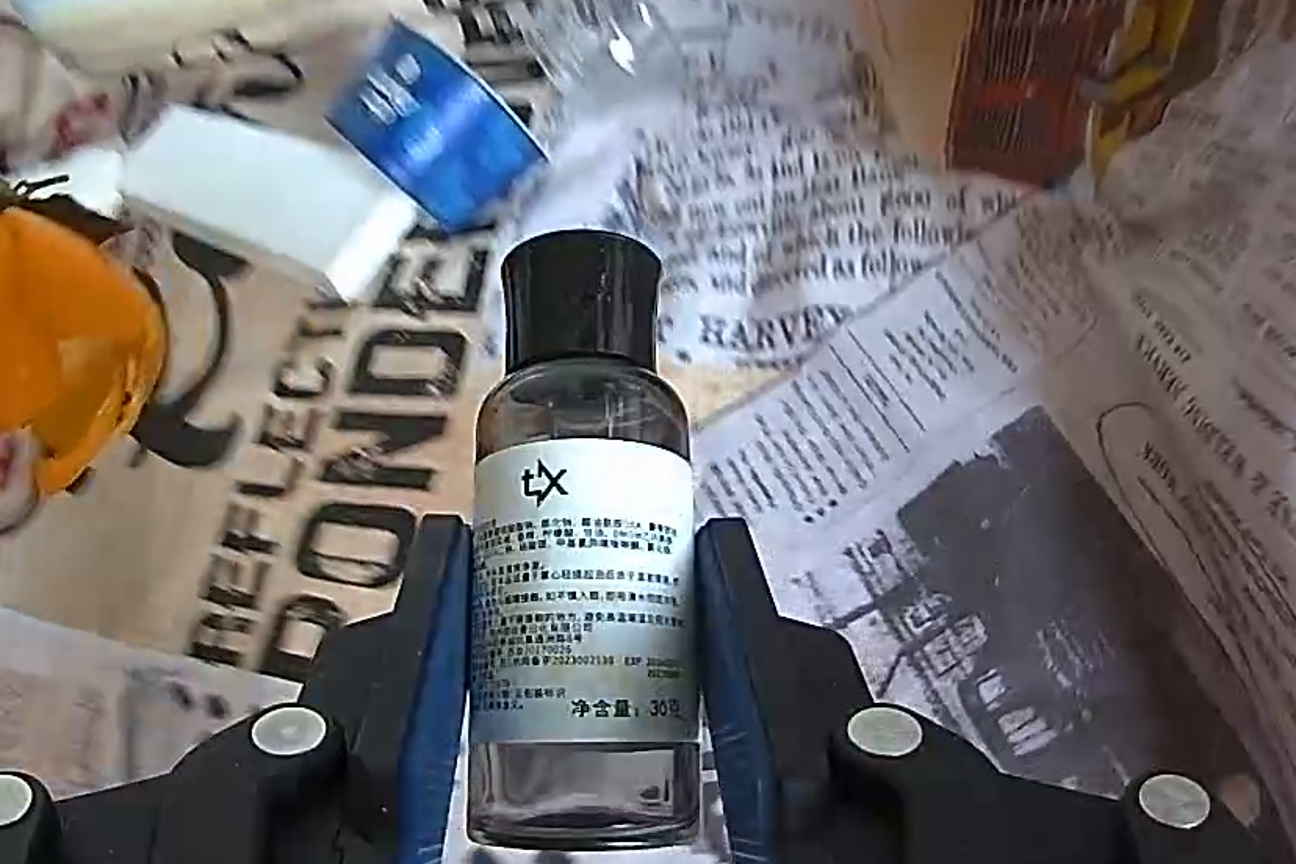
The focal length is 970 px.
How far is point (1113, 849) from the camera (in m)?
0.063
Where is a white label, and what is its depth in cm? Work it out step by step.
Location: (584, 523)
Opposite edges: (584, 439), (584, 742)
Span in the image = 742 - 439 = 303 px
Real span ≈ 3.6 cm
Distance from the camera = focal length × real span / span in the image = 970 × 3.6 / 303 = 11.5 cm
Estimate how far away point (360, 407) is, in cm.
30.0
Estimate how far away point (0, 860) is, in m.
0.056
